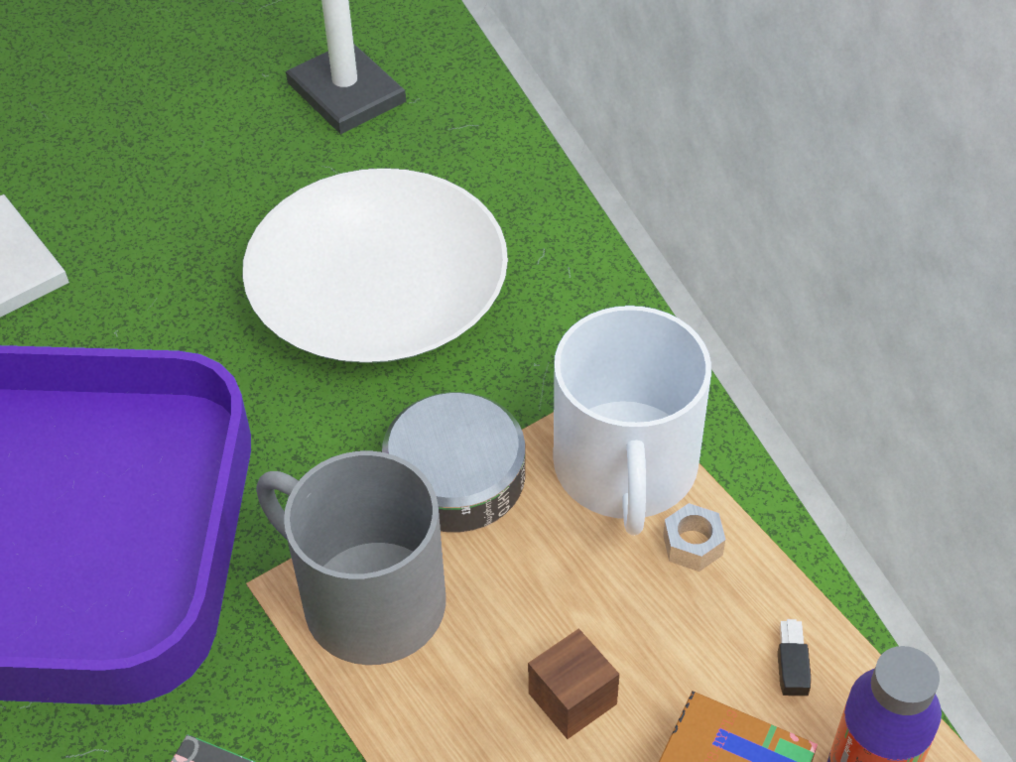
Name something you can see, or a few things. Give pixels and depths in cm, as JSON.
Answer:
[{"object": "can", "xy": [462, 455], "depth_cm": 91.7}, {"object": "bottle", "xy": [890, 710], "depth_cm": 74.1}]

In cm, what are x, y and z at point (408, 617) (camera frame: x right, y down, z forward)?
(-5.4, 12.8, 84.4)

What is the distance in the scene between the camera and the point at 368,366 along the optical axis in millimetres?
1008

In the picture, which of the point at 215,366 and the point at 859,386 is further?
the point at 859,386

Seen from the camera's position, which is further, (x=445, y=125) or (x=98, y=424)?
(x=445, y=125)

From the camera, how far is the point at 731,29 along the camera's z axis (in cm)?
159.0

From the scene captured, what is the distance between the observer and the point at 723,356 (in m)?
1.870

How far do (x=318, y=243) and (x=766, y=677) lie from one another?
1.397ft

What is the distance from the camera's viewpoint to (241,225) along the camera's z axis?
1.090m

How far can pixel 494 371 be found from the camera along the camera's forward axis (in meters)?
1.004

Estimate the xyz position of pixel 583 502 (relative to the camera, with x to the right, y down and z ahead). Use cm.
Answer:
(4.5, 7.3, 93.2)

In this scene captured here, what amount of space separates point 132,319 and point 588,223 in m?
0.317

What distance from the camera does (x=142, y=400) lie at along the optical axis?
0.989 metres

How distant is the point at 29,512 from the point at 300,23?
48.1cm

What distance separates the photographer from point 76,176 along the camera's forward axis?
3.687 feet

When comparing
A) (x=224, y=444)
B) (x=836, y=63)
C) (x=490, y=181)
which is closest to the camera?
(x=224, y=444)

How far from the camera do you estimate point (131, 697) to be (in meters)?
0.853

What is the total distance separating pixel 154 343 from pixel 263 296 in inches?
3.12
